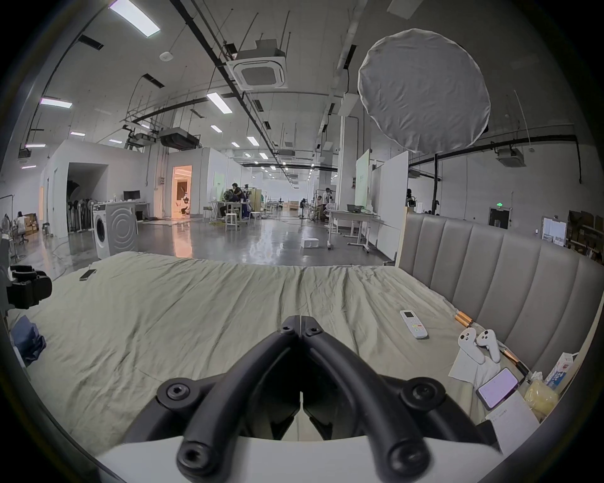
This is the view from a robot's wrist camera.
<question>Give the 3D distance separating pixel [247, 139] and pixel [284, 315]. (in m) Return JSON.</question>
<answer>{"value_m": 8.22}</answer>
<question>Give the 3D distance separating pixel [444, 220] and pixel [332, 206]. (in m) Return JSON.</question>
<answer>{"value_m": 6.13}</answer>
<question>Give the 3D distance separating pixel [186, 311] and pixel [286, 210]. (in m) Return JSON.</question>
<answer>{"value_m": 6.64}</answer>
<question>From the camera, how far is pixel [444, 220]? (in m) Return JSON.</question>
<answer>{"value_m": 0.65}</answer>
